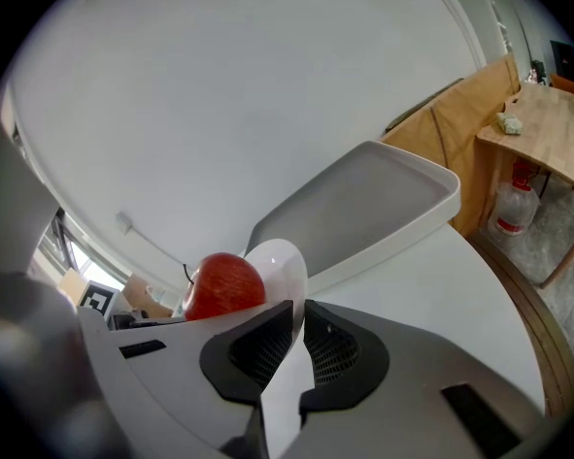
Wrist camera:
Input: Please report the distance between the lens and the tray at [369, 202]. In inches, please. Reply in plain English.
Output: Seen from the camera, the tray at [369, 202] lies at a depth of 8.3in.
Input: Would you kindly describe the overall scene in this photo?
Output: A gripper with black fingertips reaches over a white surface, holding a white, rounded object near a red apple, with a grey tray beyond. On the right there is a wooden table with a clear container on the floor beneath it. A black-and-white printed marker and some cardboard are visible on the left.
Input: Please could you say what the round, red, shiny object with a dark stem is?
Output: It is an apple, or a realistic model of one.
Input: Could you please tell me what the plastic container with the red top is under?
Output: The wooden table.
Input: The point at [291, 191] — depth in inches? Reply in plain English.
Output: In camera coordinates, the point at [291, 191] has a depth of 20.8in.
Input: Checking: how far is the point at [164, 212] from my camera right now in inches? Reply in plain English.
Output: In this image, the depth of the point at [164, 212] is roughly 20.5in.
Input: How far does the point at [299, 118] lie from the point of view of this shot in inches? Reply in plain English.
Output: From where the picture was taken, the point at [299, 118] is about 15.4in away.
